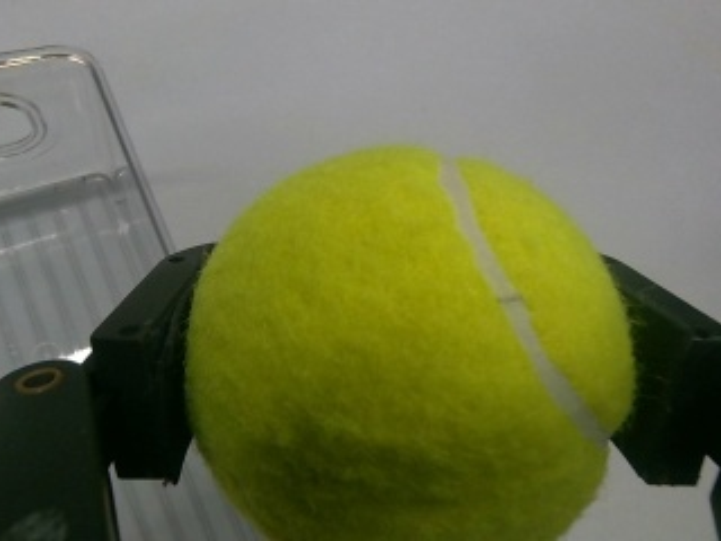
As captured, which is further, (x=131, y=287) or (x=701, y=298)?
(x=701, y=298)

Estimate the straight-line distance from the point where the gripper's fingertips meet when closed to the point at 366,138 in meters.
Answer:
0.17

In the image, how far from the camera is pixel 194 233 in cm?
21.8

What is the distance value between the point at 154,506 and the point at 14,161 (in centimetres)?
15.6

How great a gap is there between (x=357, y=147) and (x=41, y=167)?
0.15 metres

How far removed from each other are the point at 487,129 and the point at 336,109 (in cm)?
9.3

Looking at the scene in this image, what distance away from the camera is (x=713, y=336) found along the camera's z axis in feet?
0.23

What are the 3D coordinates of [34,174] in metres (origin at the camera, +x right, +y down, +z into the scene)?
(-0.141, -0.041, 0.203)

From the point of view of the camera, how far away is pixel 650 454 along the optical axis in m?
0.08

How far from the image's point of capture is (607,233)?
29.9 cm

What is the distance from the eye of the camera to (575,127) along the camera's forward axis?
31.9cm

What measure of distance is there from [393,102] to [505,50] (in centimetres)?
9.8

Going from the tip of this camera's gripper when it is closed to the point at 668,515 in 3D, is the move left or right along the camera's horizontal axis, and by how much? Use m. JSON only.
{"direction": "right", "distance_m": 0.149}

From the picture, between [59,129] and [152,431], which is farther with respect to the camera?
[59,129]

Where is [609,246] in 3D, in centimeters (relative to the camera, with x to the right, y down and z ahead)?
(14.6, -1.4, 29.5)

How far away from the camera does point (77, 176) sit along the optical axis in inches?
8.21

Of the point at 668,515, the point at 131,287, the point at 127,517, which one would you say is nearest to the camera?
the point at 127,517

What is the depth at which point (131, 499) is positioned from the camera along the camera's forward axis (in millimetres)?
181

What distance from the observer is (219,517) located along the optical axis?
18.8 centimetres

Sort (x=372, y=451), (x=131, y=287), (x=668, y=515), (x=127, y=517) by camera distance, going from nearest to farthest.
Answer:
(x=372, y=451) → (x=127, y=517) → (x=131, y=287) → (x=668, y=515)

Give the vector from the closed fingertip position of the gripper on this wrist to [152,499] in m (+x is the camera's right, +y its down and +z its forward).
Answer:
(-0.084, 0.086, 0.071)

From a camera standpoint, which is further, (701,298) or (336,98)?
(701,298)

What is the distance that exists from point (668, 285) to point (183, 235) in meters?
0.28

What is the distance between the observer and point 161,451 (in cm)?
6.9

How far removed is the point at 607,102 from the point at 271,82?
0.23m

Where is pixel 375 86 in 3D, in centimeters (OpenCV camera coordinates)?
(0.8, -10.4, 27.7)

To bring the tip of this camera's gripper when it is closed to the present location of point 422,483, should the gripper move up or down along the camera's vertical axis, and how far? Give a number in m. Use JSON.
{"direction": "down", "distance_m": 0.020}
